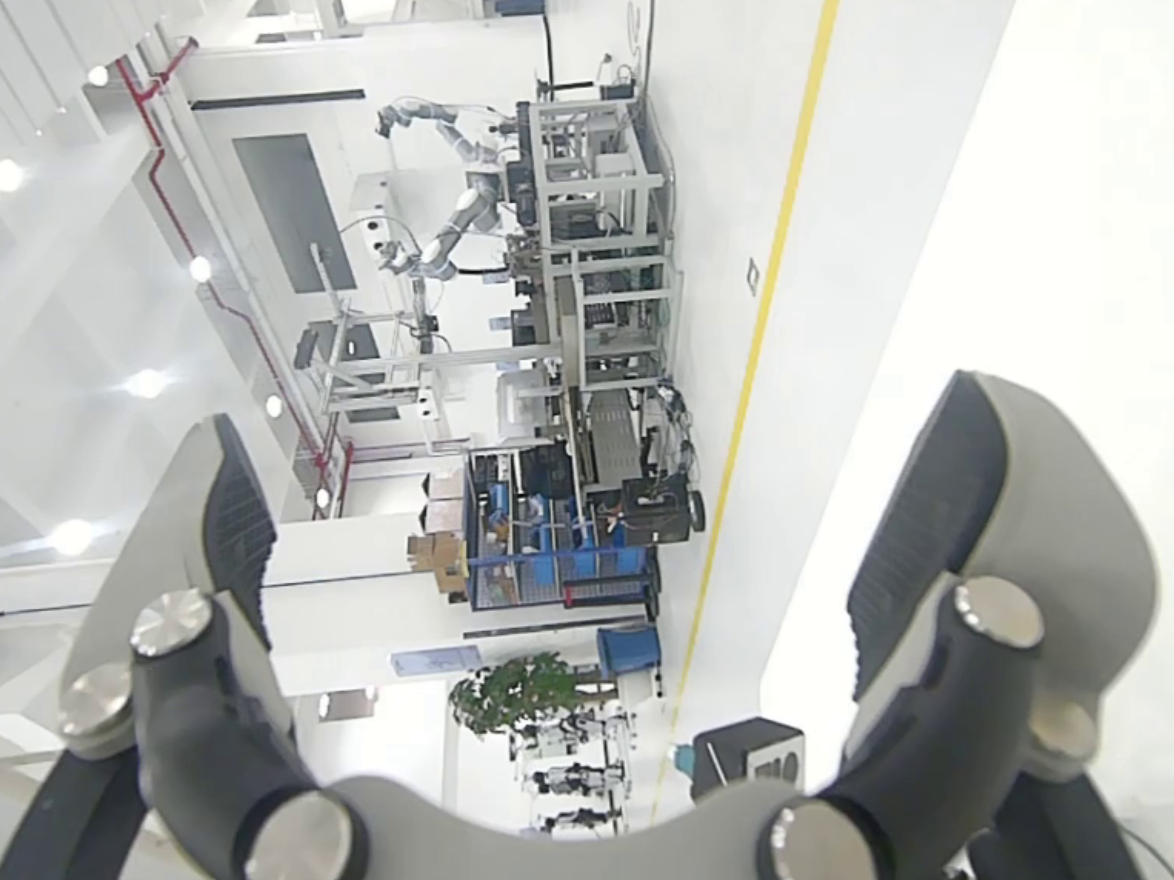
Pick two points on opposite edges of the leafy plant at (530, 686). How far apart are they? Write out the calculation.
True span ~ 109.1 cm
Opposite edges: (452, 714), (574, 671)
Span in pixels = sqrt((574 - 452)**2 + (714 - 671)**2) = 129 px
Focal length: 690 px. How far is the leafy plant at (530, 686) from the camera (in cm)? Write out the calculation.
Depth = focal length * true span / span in pixels = 690 * 109.1 / 129 = 583.6 cm
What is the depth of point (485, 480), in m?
5.62
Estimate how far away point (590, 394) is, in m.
4.83
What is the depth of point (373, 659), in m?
5.67
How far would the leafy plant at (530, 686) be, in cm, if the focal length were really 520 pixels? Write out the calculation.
Depth = focal length * true span / span in pixels = 520 * 109.1 / 129 = 439.8 cm
